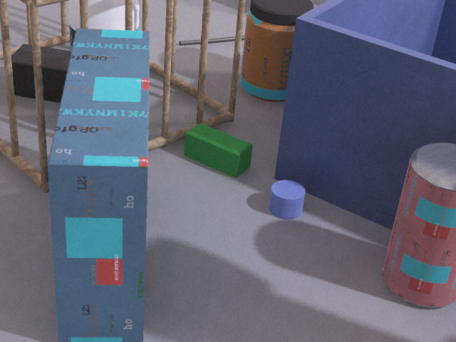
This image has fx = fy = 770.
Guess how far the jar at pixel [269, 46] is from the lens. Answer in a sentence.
The jar at pixel [269, 46] appears at a camera distance of 855 mm.
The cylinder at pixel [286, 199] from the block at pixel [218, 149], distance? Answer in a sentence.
The vector from the cylinder at pixel [286, 199] to the block at pixel [218, 149] has a length of 97 mm.
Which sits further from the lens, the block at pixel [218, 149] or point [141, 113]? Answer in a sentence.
In terms of distance to the camera, between point [141, 113] and the block at pixel [218, 149] the larger belongs to the block at pixel [218, 149].
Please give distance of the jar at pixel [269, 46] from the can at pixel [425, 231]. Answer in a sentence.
The vector from the jar at pixel [269, 46] to the can at pixel [425, 231] has a length of 345 mm.
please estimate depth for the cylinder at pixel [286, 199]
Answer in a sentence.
From the look of it, the cylinder at pixel [286, 199] is 697 mm from the camera.
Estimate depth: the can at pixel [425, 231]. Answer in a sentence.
In this image, the depth of the can at pixel [425, 231] is roughly 583 mm.
